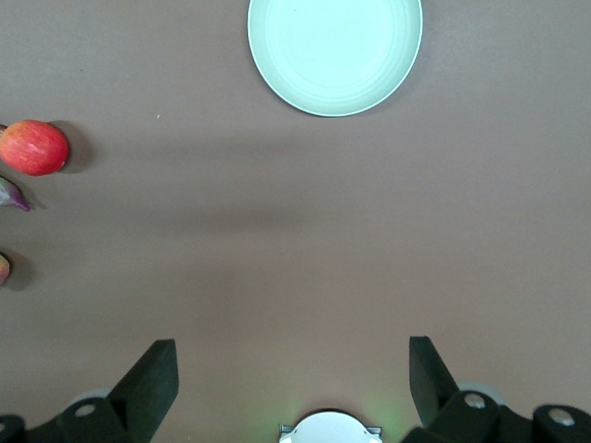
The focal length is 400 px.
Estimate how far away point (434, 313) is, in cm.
64.0
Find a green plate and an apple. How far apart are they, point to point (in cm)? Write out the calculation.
Green plate: pixel (335, 32), depth ≈ 52.4 cm
Apple: pixel (33, 147), depth ≈ 52.1 cm
Gap in the image plane ≈ 43.2 cm
Depth gap = 52.4 − 52.1 = 0.3 cm
Distance = √(gap in the image plane² + depth gap²) = √(43.2² + 0.3²) = 43.2 cm
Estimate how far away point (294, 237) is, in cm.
61.0
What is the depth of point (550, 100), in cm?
54.5
